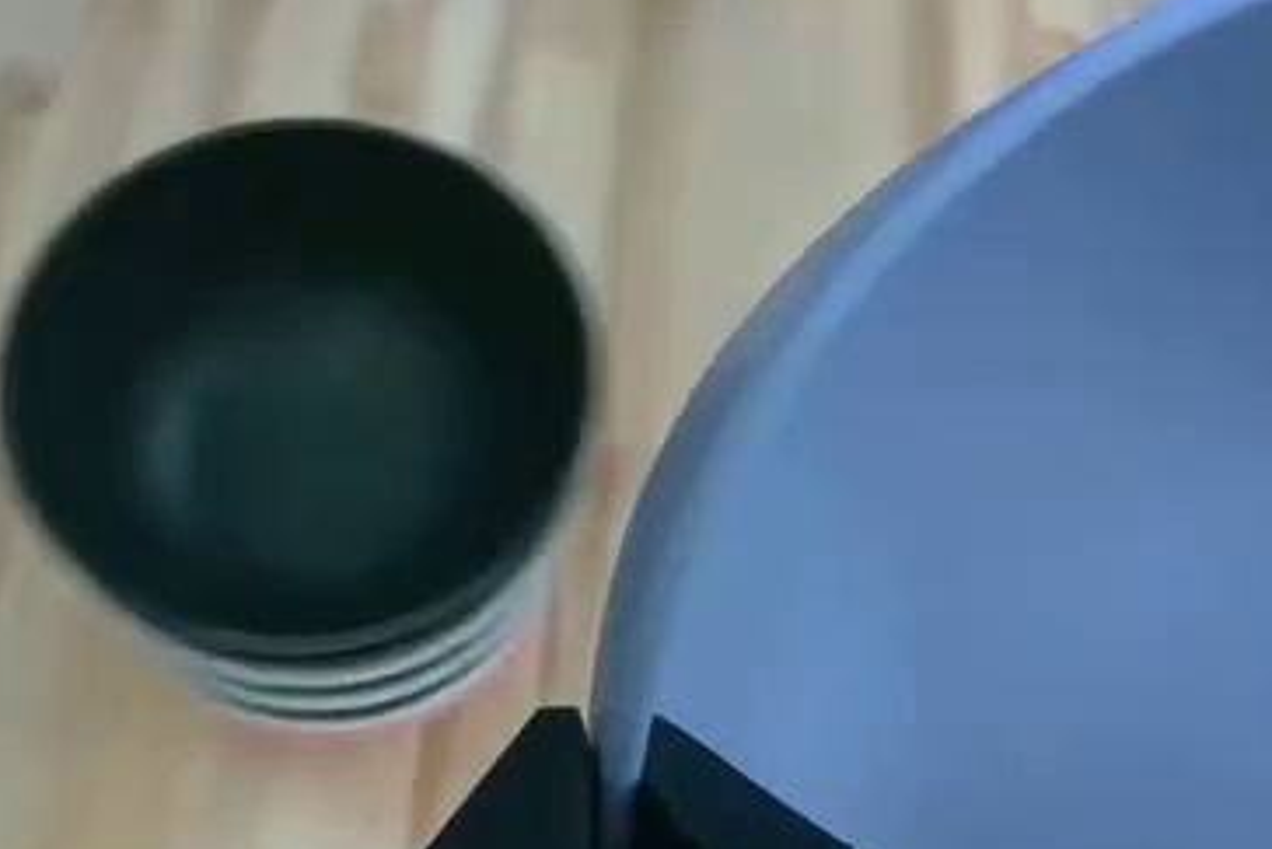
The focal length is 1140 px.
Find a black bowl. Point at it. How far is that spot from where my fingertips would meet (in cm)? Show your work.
Where the fingertips would meet: at (632, 759), depth ~ 10.9 cm
Black bowl: at (295, 396), depth ~ 34.4 cm
Ahead = object depth - fingertip depth = 34.4 - 10.9 = 23.5 cm
Right of the fingertips ~ -7.9 cm
Down from the fingertips ~ -7.0 cm
Straight-line distance = sqrt(ahead**2 + right**2 + down**2) = sqrt(23.5**2 + (-7.9)**2 + (-7.0)**2) = 25.8 cm
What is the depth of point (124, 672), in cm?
44.8
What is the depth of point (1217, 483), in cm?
12.5
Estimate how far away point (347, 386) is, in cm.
34.5
